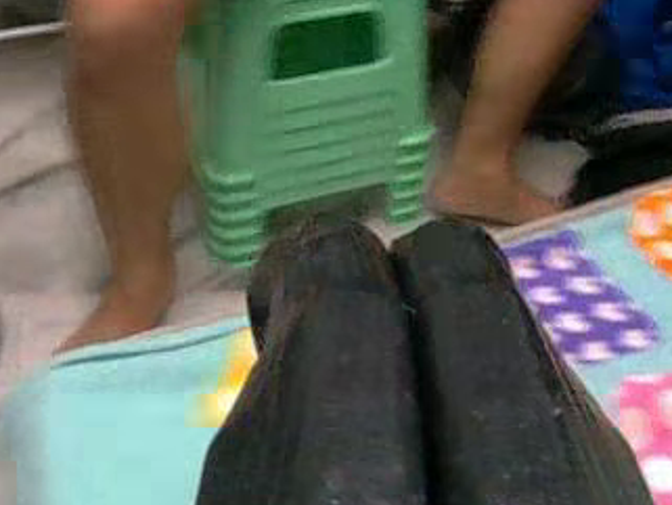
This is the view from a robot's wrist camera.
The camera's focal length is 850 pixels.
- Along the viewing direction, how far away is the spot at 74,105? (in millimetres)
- Close to 830 mm.
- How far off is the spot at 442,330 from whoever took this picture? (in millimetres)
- About 72 mm.
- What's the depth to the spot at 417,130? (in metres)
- Somewhere near 1.142 m.
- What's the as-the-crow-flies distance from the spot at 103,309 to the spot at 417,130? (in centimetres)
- Approximately 46.7 cm.
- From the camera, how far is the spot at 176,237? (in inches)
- Approximately 47.6 in.
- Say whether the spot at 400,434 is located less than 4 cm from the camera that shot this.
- No
